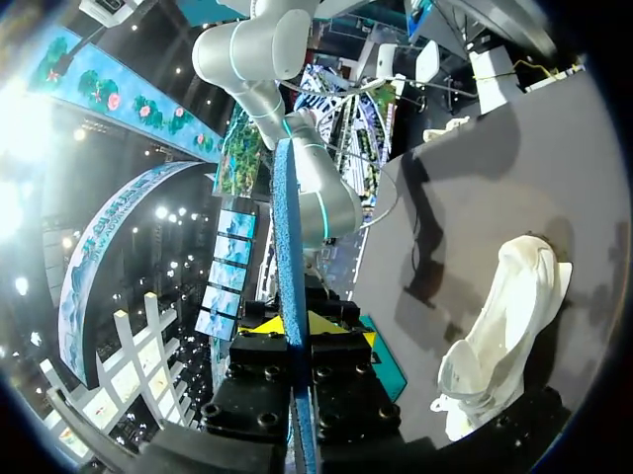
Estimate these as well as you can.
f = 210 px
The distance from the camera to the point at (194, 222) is 5.7 m.
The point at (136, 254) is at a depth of 3.6 m.
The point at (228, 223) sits 6.4 m from the camera.
